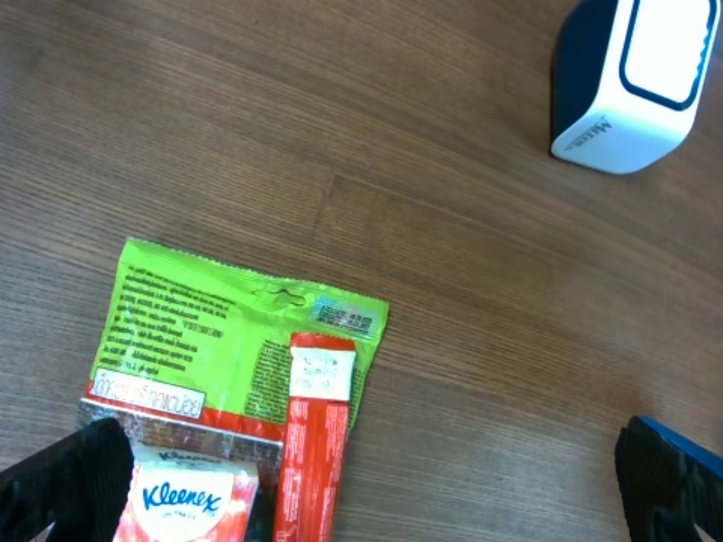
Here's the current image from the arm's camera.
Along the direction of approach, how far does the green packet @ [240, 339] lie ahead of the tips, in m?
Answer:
0.130 m
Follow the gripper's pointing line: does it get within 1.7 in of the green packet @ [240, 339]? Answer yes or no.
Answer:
no
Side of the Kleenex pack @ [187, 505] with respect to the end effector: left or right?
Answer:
left
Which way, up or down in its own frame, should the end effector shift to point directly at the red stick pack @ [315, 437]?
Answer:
down
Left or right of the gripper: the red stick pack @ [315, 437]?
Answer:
left
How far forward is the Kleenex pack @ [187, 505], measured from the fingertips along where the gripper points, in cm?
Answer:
5.7 cm
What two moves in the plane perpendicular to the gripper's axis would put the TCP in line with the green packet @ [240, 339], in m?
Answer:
left 0.066 m, down 0.063 m
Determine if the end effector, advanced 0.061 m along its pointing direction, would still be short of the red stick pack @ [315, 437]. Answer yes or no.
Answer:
yes
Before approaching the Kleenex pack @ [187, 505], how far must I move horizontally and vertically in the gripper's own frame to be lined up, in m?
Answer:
left 0.072 m, down 0.090 m
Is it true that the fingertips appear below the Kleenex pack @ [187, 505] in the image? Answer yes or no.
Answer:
no
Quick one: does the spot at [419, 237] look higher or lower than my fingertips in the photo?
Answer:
higher
